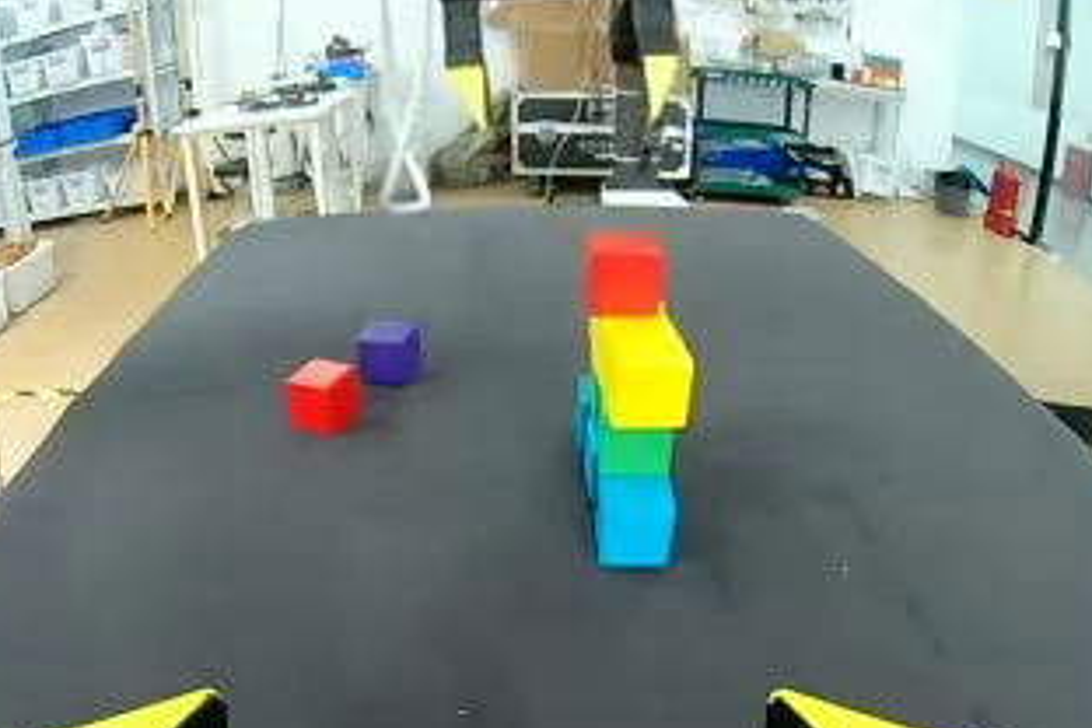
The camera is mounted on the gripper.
After rotating the photo 90 degrees clockwise, is the red cube seen at (316,390) higher or lower than the yellow cube seen at (645,365)? Higher
If the gripper were directly over the yellow cube seen at (645,365) but should be over the small purple cube seen at (386,344), which way should it shift to correct the error, left or right? Left
